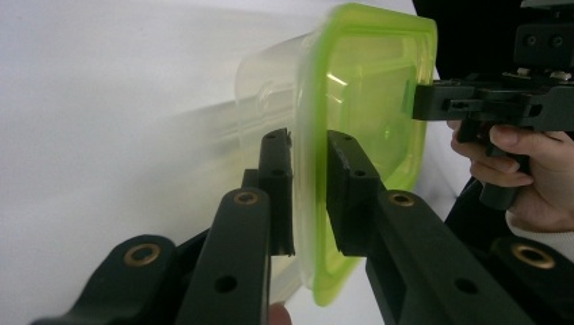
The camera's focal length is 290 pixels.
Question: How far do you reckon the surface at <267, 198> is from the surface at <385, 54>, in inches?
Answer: Roughly 5.1 in.

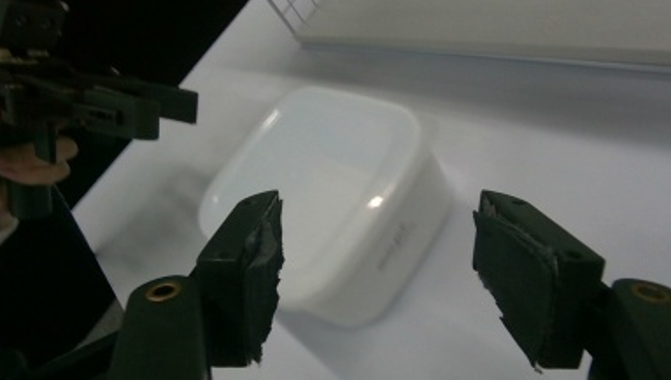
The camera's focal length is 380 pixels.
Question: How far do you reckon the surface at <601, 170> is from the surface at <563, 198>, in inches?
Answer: Roughly 0.9 in.

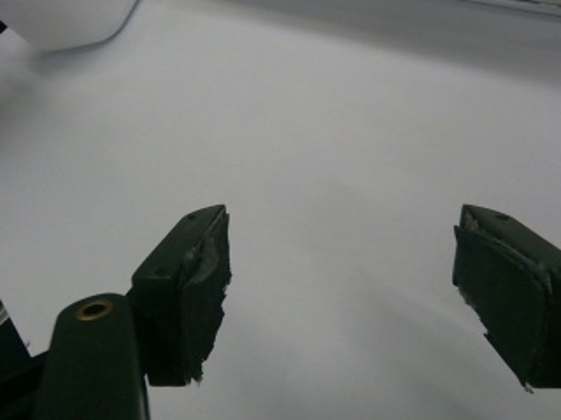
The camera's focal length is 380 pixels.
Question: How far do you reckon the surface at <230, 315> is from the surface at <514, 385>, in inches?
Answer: Roughly 4.9 in.

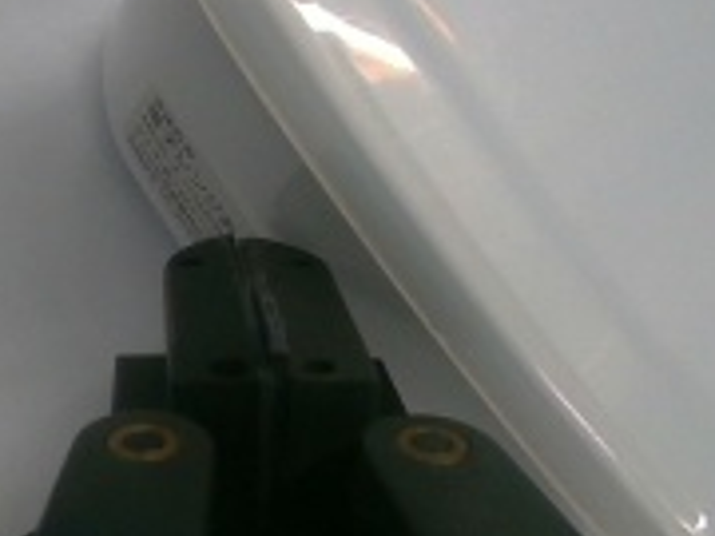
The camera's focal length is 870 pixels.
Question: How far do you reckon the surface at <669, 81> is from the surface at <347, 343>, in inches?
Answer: Roughly 5.0 in.

